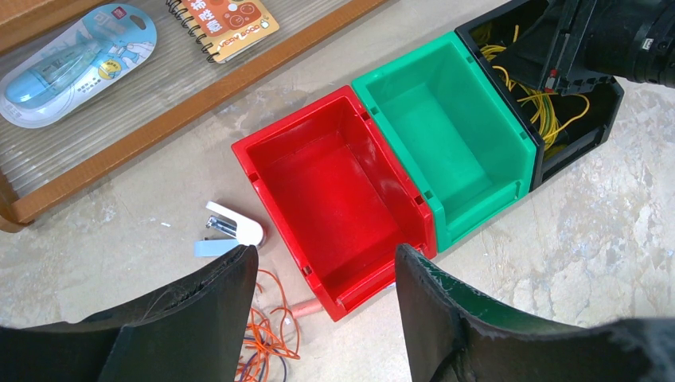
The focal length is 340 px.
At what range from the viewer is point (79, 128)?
0.352 m

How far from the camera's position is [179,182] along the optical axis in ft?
1.167

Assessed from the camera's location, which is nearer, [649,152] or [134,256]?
[134,256]

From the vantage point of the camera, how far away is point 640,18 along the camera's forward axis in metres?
0.241

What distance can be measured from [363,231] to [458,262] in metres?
0.109

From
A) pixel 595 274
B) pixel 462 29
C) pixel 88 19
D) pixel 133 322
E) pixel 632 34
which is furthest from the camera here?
pixel 595 274

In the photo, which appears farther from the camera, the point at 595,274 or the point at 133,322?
the point at 595,274

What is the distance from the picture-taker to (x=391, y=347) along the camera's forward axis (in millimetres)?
347

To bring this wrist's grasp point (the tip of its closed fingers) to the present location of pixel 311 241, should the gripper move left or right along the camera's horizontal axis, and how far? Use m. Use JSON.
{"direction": "left", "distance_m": 0.025}

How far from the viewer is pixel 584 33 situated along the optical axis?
0.871ft

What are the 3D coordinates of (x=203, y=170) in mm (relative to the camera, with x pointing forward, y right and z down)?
(361, -147, -25)

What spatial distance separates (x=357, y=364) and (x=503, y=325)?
0.311 metres

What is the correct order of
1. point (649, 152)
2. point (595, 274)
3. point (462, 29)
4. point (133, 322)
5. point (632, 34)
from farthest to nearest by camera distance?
point (649, 152), point (595, 274), point (462, 29), point (632, 34), point (133, 322)

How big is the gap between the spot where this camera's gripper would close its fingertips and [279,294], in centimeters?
21.9

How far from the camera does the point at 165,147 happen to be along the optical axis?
36.1cm

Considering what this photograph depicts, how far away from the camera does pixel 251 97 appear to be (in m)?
0.381

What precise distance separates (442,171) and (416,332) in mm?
301

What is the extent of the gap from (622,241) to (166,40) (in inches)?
22.52

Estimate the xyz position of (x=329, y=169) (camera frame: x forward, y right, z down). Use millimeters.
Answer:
(374, -15, -27)

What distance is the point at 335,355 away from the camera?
34.0cm

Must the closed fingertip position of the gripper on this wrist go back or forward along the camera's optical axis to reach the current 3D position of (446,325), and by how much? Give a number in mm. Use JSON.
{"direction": "back", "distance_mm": 70}

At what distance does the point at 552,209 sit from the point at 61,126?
0.543 meters

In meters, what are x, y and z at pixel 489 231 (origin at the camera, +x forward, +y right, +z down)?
(0.381, 0.164, 0.042)

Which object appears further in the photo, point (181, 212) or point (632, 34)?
point (181, 212)

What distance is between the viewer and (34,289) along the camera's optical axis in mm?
323

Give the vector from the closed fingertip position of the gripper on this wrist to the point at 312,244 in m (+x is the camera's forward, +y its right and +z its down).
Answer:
(0.209, -0.024, 0.028)

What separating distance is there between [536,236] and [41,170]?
52.9 cm
